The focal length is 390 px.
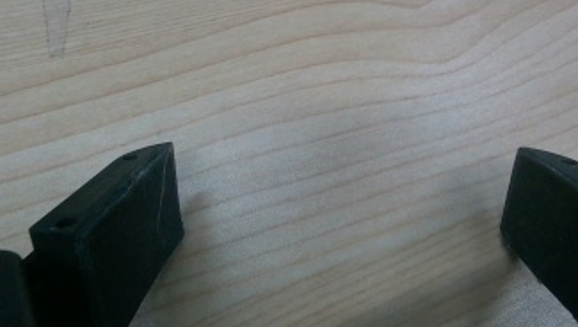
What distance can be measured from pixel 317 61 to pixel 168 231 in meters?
0.07

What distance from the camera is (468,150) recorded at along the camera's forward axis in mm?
108

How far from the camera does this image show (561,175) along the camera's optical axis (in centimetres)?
6.9

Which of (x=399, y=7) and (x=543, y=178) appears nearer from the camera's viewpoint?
(x=543, y=178)

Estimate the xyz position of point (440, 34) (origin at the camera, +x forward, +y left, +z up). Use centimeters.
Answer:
(12.6, -5.1, 4.3)

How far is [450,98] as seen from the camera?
11.5 cm

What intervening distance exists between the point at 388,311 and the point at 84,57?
11.9 centimetres

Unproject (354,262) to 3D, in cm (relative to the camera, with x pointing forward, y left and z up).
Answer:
(9.7, -1.7, -2.5)

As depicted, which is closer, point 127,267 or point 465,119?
point 127,267

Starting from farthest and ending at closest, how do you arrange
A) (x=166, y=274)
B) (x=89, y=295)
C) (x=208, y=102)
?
(x=208, y=102) > (x=166, y=274) > (x=89, y=295)

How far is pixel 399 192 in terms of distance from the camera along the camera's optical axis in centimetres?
10.4

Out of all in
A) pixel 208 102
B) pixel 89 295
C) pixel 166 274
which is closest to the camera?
pixel 89 295

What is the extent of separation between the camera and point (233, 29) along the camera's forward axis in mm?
129

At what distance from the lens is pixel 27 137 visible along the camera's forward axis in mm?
115

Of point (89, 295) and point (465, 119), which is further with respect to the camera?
point (465, 119)

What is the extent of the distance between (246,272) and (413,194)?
48 mm

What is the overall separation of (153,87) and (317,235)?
6.8 centimetres

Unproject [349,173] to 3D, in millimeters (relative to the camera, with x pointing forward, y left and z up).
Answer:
(107, -17, -3)

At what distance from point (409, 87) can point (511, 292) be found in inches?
2.47

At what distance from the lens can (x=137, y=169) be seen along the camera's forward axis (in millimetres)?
77

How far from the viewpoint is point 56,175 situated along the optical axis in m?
0.11

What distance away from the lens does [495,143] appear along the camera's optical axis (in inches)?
4.28

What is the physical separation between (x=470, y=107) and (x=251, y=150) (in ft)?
0.22
